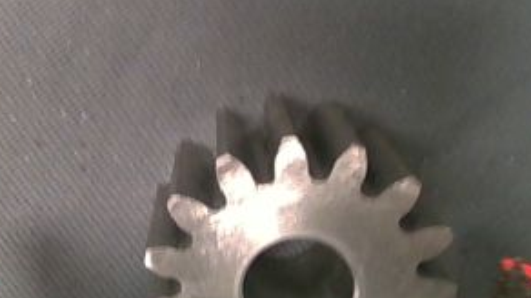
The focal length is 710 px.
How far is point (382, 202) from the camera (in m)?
0.089
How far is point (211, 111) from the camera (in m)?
0.111
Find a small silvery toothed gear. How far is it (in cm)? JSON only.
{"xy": [295, 260], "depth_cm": 10.9}
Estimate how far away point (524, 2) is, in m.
0.105
